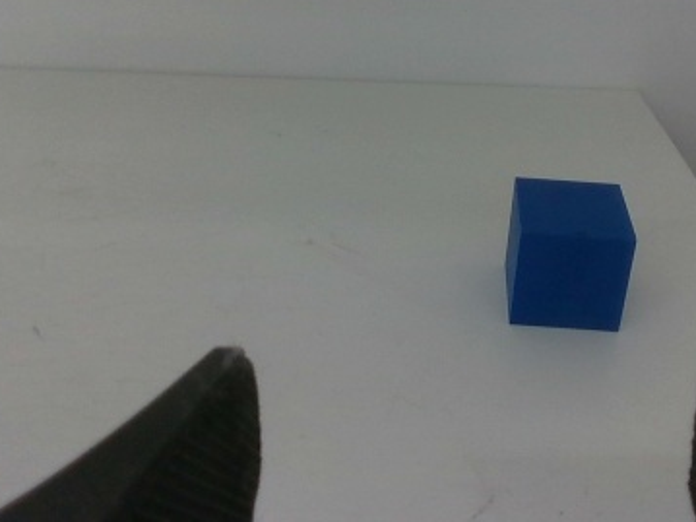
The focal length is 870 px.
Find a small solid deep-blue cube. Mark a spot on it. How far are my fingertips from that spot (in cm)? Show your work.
Where the fingertips would meet: at (477, 413), depth ≈ 11.9 cm
Small solid deep-blue cube: at (572, 229), depth ≈ 37.1 cm
Forward = object depth − fingertip depth = 37.1 − 11.9 = 25.2 cm
Right of the fingertips ≈ 5.6 cm
Down from the fingertips ≈ -1.0 cm
Distance = √(forward² + right² + down²) = √(25.2² + 5.6² + (-1.0)²) = 25.8 cm
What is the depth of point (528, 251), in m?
0.372
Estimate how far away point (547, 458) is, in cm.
32.4
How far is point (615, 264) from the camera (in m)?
0.373
